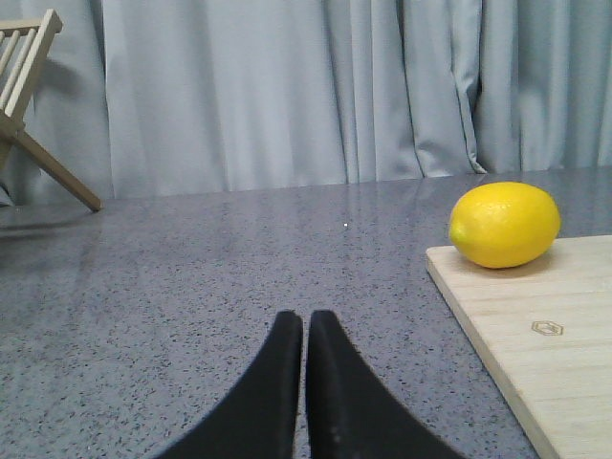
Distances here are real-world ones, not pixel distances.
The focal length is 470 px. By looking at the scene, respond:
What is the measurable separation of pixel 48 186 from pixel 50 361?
505 millimetres

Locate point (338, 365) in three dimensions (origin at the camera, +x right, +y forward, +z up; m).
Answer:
(0.006, 0.087, -0.028)

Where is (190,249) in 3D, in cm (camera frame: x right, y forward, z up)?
(-12.5, 51.1, -4.2)

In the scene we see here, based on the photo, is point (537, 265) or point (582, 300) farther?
point (537, 265)

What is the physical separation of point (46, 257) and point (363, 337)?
1.267 ft

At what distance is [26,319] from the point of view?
389mm

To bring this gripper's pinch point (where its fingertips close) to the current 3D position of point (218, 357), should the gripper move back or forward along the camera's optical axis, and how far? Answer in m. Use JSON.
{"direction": "forward", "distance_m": 0.198}

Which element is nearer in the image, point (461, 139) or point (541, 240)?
point (541, 240)

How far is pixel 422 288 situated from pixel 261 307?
0.426 feet

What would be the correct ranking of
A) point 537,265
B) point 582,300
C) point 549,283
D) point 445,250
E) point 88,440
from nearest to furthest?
point 88,440 < point 582,300 < point 549,283 < point 537,265 < point 445,250

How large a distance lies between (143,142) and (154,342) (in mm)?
449

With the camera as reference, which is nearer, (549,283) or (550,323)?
(550,323)

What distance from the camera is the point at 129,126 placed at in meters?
0.708

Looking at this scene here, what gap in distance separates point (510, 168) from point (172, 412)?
627 mm

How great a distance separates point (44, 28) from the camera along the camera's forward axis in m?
0.600

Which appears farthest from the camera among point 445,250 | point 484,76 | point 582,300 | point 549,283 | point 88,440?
point 484,76

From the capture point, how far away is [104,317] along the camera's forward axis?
38.1 cm

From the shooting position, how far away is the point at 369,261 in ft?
1.449

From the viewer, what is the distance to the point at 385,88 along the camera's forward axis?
688 mm

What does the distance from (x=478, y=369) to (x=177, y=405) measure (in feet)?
0.578

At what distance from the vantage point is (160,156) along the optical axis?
72.7cm

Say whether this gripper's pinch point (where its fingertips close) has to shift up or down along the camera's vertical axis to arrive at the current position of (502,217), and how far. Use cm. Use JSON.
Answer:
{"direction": "up", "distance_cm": 2.8}

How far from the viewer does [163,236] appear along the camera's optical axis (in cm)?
56.0

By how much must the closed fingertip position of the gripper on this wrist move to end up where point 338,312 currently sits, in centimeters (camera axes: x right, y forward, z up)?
(2.4, 24.0, -4.4)

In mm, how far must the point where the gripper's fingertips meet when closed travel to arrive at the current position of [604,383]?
194

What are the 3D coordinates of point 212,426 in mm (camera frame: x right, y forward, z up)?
(-13, 68, -31)

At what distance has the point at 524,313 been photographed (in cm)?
30.0
